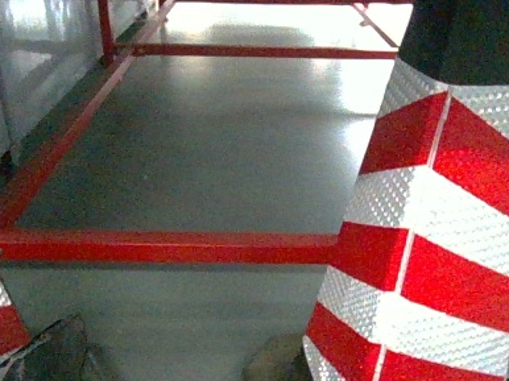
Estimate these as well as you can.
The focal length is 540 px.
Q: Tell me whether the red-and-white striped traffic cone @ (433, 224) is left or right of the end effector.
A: Right.
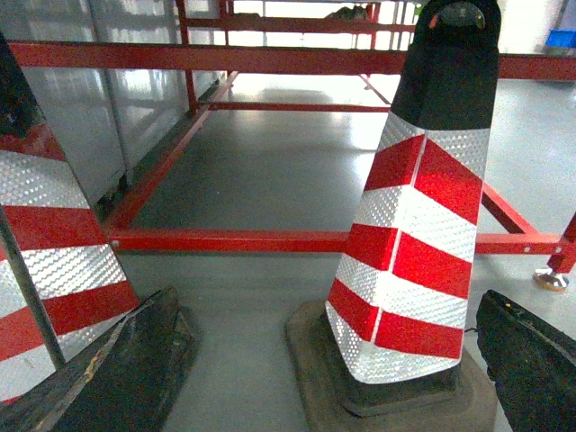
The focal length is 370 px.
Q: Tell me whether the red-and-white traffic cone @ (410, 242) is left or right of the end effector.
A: Right.
